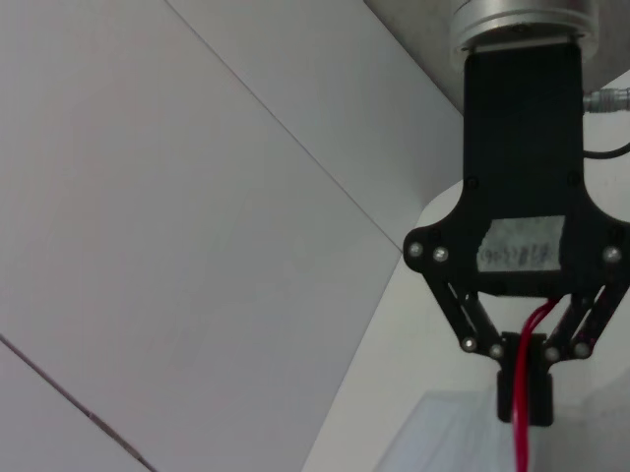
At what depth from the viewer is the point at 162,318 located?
0.436m

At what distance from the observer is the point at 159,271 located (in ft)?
1.452

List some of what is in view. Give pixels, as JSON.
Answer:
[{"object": "red strip", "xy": [520, 448]}]

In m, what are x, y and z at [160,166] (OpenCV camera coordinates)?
(-0.113, -0.055, 0.461)

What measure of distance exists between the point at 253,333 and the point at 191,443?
9.3 centimetres

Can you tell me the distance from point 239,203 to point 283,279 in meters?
0.074

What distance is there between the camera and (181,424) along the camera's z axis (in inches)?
16.69

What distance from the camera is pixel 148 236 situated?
1.456 feet

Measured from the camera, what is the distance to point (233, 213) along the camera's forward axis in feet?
1.596

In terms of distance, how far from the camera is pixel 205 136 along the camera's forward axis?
0.488 meters

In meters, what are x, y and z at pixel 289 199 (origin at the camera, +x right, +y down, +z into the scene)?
(-0.016, -0.034, 0.520)

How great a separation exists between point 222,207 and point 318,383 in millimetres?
164

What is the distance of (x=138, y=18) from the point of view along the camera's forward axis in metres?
0.479

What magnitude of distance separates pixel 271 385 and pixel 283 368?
0.059 ft

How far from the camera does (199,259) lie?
0.461 metres
